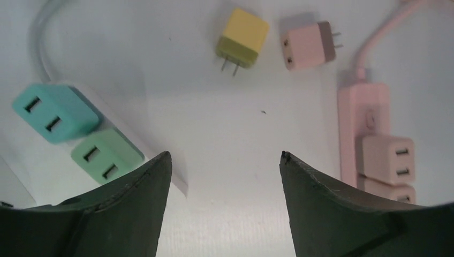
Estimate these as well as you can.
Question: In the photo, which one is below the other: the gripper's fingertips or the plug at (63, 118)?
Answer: The gripper's fingertips

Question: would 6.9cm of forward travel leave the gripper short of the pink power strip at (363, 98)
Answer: Yes

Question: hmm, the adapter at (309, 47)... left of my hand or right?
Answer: right

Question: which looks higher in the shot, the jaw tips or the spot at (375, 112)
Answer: The spot at (375, 112)

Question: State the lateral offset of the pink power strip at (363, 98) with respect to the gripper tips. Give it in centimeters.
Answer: 14.3 to the right

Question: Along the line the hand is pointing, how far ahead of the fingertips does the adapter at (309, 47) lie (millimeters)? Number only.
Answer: 128

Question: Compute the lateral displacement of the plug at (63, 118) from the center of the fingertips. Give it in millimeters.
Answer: 113 to the left

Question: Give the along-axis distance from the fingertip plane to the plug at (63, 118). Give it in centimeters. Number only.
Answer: 2.6

